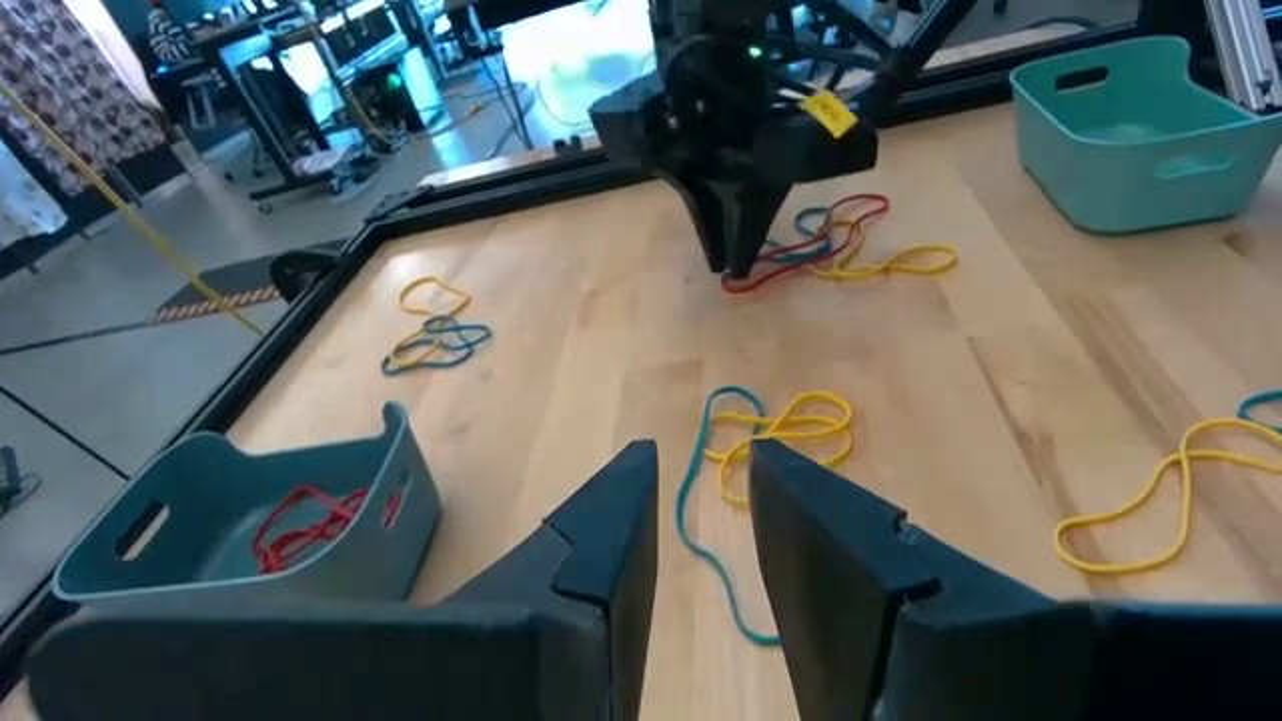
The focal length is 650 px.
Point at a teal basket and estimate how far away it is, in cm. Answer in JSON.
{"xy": [239, 525], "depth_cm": 36.4}
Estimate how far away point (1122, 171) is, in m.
0.339
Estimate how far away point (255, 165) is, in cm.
483.0
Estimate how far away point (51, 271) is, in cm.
439.9
